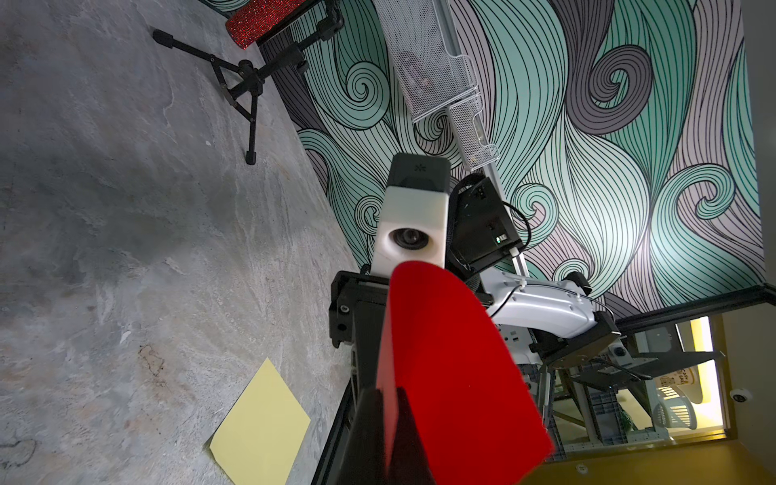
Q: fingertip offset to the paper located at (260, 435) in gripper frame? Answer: 149 mm left, 251 mm down and 135 mm forward.
